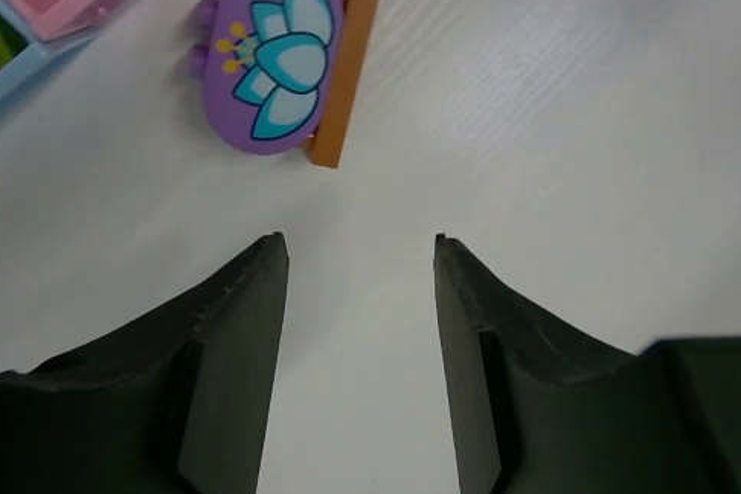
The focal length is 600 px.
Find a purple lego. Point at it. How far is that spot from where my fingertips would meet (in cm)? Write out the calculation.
Where the fingertips would meet: pixel (358, 249), depth: about 14.9 cm
Purple lego: pixel (273, 14), depth: about 18.2 cm
Ahead = object depth - fingertip depth = 18.2 - 14.9 = 3.3 cm
Right of the fingertips: about -2.7 cm
Down from the fingertips: about -6.7 cm
Distance = sqrt(ahead^2 + right^2 + down^2) = sqrt(3.3^2 + (-2.7)^2 + (-6.7)^2) = 7.9 cm
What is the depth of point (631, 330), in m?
0.300
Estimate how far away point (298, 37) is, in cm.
18.6
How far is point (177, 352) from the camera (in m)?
0.077
